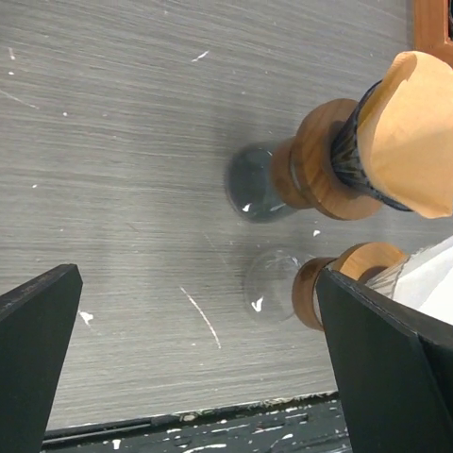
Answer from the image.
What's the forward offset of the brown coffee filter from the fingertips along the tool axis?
~0.134 m.
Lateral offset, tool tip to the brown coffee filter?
0.137 m to the right.
